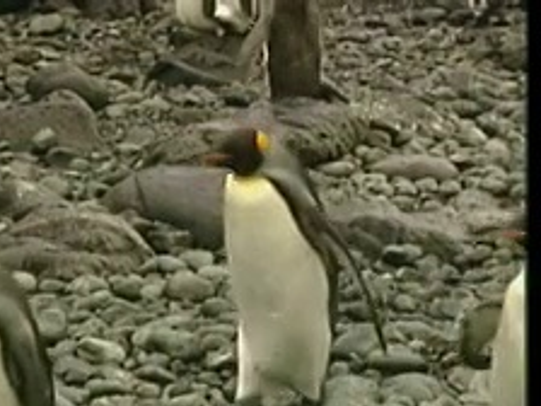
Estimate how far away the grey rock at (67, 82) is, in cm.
2000.0
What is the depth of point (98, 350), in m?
13.680
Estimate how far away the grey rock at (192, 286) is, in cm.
1478.1
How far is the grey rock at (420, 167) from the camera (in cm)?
1778.1
